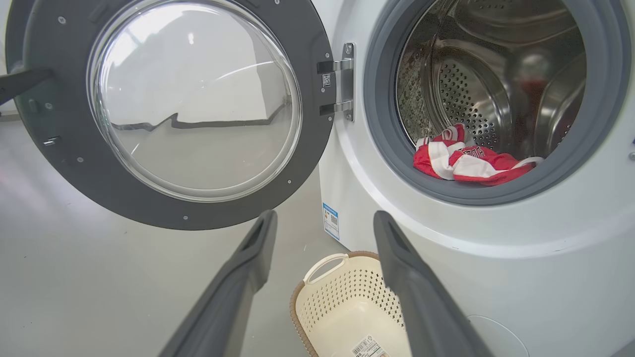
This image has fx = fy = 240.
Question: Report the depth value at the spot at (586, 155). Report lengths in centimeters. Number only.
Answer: 24.2

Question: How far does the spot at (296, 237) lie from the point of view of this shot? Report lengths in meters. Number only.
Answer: 0.791

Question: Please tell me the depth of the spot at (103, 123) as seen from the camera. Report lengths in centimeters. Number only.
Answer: 30.6

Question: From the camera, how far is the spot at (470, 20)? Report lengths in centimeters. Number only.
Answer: 55.0

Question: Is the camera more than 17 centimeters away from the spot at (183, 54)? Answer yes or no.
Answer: yes

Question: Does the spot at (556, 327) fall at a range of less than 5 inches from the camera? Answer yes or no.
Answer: no

